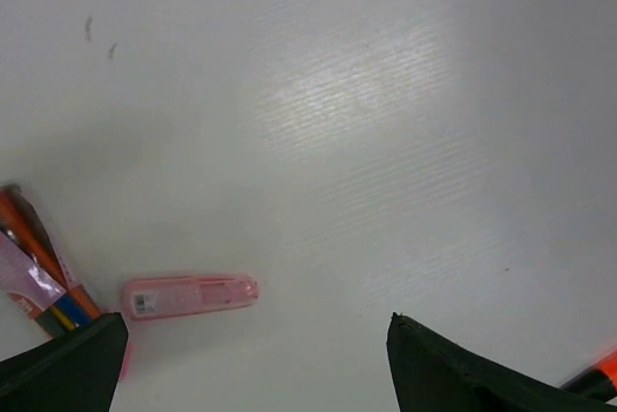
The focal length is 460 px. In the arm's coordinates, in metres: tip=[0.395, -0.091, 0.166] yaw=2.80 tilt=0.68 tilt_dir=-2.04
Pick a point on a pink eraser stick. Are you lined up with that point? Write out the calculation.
Pink eraser stick: pixel (170, 296)
Going straight down, the gripper lands at: (238, 249)
Gap right in the image ≈ -0.043 m
Gap up in the image ≈ -0.027 m
Image right, in the arm's axes = (cos(yaw), sin(yaw)) = (cos(2.80), sin(2.80)) = (-0.942, 0.335)
Image up, in the arm's axes = (-sin(yaw), cos(yaw)) = (-0.335, -0.942)
Move = gap right · image right + gap up · image up = -0.043 · (-0.942, 0.335) + (-0.027) · (-0.335, -0.942) = (0.050, 0.011) m
New position = tip + move = (0.395, -0.091) + (0.050, 0.011) = (0.445, -0.080) m
Distance to move = √(0.050² + 0.011²) = 0.051 m
Lined up (within 0.02 m)? 0.051 ≥ 0.02, so no
